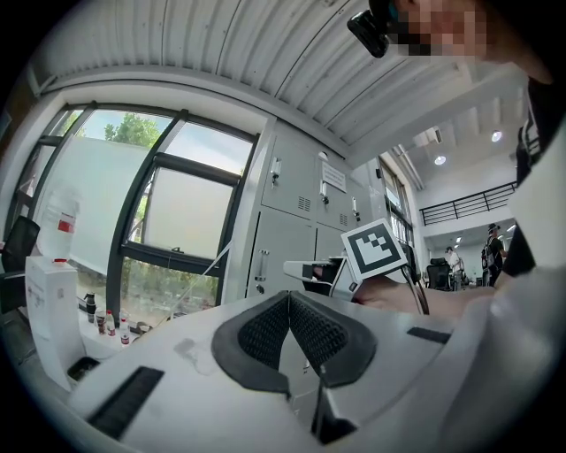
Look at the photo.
**Estimate depth: the spot at pixel (292, 119).**
It's about 1.300 m away.

**Where along the depth axis is the spot at pixel (393, 196), counting from the camera?**
Looks like 3.481 m.

**How far back from the lens is the spot at pixel (187, 221)?**
The depth is 1.056 m.

**Has the spot at pixel (247, 155) got more than 3 m of space between it and the camera?**
No.

**Please report the distance between the lens and the spot at pixel (251, 216).**
0.492 m.

**Length of the straight line joining the spot at pixel (187, 221) and the spot at pixel (247, 155)?**
They're about 0.959 m apart.

